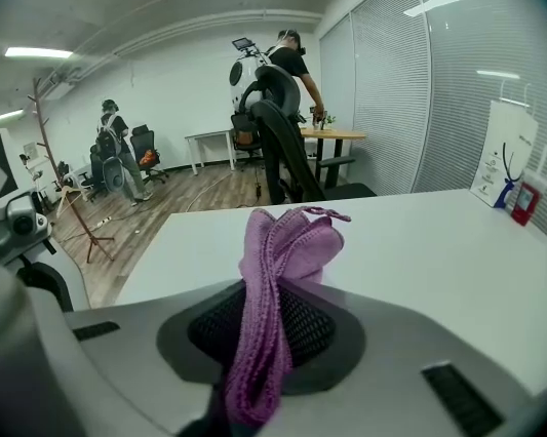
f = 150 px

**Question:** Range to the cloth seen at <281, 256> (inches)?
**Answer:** ~4.7 inches

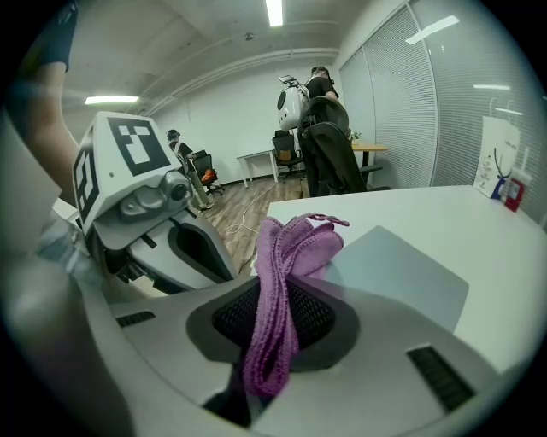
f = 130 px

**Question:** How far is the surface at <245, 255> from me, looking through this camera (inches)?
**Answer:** ~50.3 inches

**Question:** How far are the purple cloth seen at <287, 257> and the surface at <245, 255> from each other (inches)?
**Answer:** ~50.0 inches

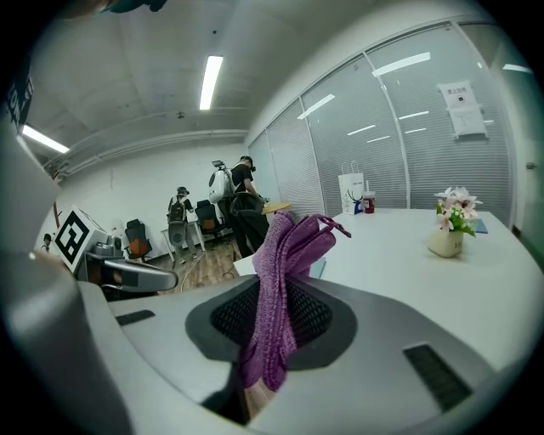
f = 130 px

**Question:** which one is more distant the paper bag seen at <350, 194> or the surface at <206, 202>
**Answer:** the surface at <206, 202>

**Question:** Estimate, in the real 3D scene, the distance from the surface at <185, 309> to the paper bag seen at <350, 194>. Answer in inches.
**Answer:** ~38.2 inches

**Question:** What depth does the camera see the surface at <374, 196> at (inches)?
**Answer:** ~28.6 inches

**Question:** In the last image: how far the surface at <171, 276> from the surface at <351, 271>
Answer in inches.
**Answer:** ~16.4 inches

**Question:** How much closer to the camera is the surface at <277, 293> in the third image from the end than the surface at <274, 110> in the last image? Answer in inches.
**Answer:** 84.2 inches

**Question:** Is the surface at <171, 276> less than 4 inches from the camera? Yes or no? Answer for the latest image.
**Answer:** no

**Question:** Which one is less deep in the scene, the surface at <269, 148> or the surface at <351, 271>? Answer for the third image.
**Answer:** the surface at <351, 271>

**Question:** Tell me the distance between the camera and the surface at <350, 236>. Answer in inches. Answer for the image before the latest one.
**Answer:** ~7.1 inches

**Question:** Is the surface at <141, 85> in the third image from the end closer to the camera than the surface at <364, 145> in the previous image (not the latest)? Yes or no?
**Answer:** no

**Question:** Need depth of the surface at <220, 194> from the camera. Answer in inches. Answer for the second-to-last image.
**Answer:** ~120.6 inches

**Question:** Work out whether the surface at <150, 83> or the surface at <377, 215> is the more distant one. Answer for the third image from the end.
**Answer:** the surface at <150, 83>

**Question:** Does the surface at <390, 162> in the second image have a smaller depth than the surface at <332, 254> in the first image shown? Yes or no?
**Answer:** no

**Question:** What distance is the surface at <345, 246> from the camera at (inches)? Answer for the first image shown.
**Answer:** ~7.3 inches

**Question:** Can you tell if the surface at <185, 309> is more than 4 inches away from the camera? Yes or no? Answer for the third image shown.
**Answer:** no

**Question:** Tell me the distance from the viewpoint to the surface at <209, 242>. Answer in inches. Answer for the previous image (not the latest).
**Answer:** ~5.1 inches

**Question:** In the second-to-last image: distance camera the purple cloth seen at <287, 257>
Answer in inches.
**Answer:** ~4.3 inches

